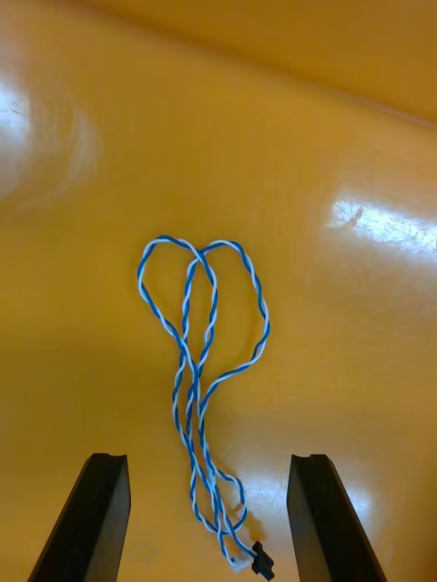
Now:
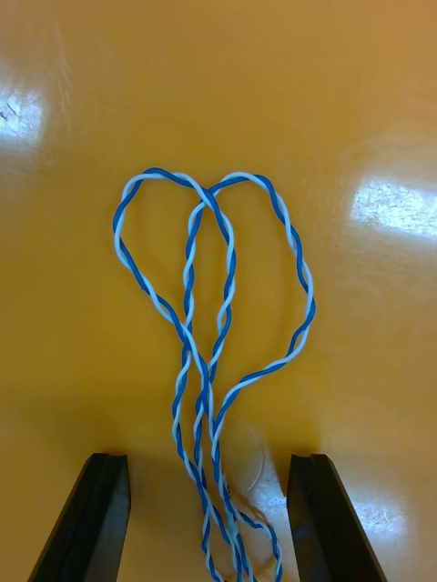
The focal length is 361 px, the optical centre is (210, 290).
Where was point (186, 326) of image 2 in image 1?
[183, 340]
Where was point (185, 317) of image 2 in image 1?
[182, 334]
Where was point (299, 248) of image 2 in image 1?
[259, 289]
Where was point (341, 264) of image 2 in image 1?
[288, 299]
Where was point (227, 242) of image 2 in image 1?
[212, 284]
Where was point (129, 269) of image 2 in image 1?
[147, 302]
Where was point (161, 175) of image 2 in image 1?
[169, 240]
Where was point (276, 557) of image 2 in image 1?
[242, 503]
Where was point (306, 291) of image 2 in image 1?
[264, 317]
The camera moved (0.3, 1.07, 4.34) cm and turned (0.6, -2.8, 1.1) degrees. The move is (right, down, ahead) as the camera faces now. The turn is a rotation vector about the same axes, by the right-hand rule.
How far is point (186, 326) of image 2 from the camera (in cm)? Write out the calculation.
Match in image 1: (183, 340)
Lens distortion: small
Corrected for the turn = (183, 340) rotated by (-0.6, 2.8, -1.1) degrees = (202, 344)
Disparity in y = 344 − 326 = 18 px
Pixels from centre = 344 − 290 = 54 px
Depth = (focal length × move down − pixels from centre × move ahead) / disparity = (361 × 1.07 − 54 × 4.34) / 18 = (386.27 − 234.36) / 18 = 151.91 / 18 = 8.4 cm
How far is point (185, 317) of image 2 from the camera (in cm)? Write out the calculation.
Match in image 1: (182, 334)
Lens distortion: small
Corrected for the turn = (182, 334) rotated by (-0.6, 2.8, -1.1) degrees = (201, 338)
Disparity in y = 338 − 317 = 21 px
Pixels from centre = 338 − 290 = 48 px
Depth = (focal length × move down − pixels from centre × move ahead) / disparity = (361 × 1.07 − 48 × 4.34) / 21 = (386.27 − 208.32) / 21 = 177.95 / 21 = 8.5 cm
